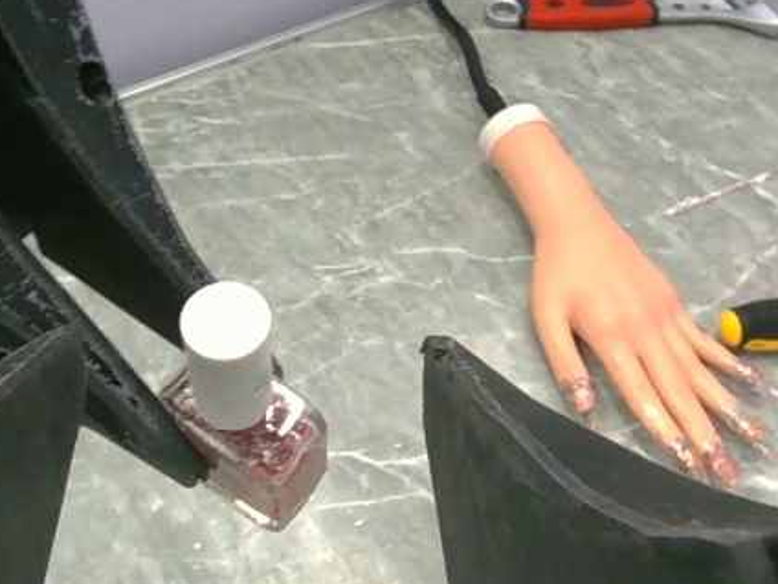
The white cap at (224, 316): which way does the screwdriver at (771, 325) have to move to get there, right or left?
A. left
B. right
A
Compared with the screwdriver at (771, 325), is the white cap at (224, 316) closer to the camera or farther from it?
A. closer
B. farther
A
